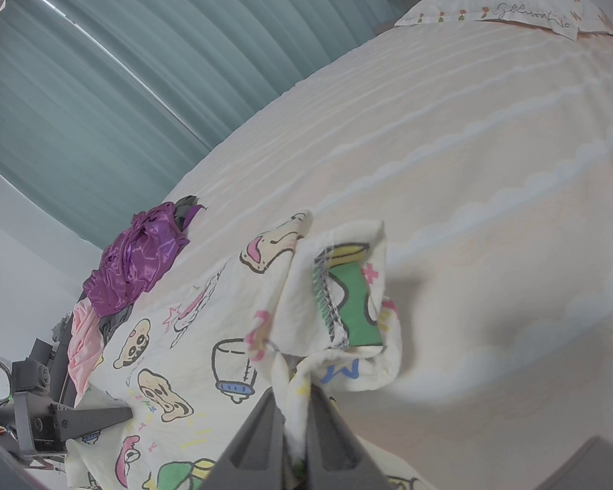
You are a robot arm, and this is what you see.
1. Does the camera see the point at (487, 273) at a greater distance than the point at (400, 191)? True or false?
False
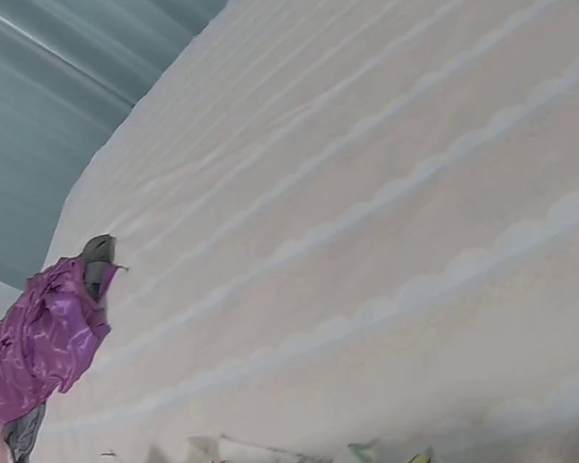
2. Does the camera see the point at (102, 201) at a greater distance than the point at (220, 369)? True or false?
True
